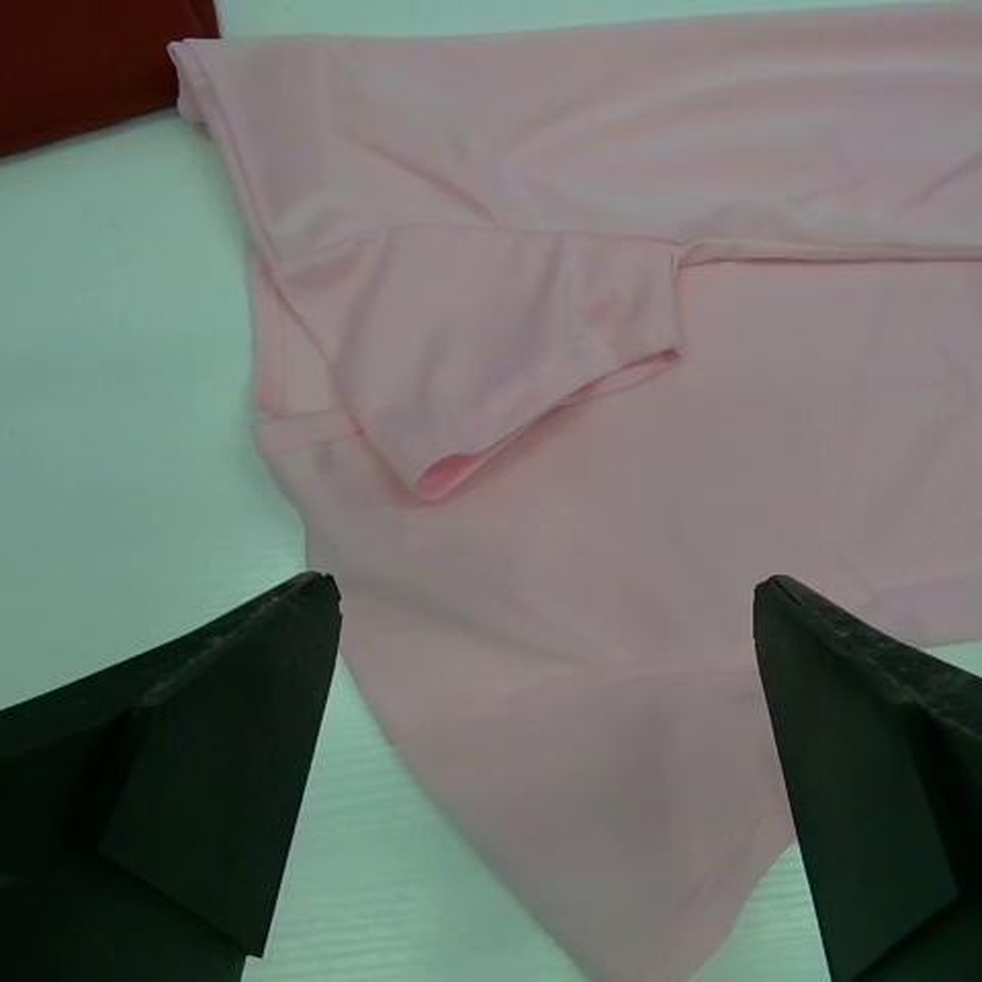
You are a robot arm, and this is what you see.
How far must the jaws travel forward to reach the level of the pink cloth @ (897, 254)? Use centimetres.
About 23.3cm.
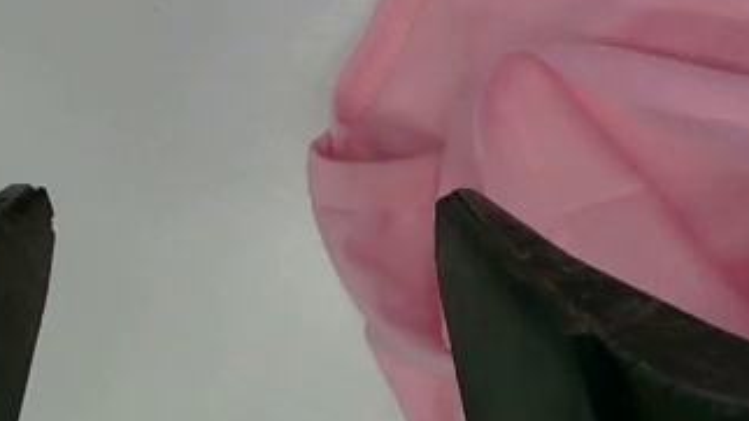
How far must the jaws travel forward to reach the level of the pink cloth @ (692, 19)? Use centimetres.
About 8.4cm.
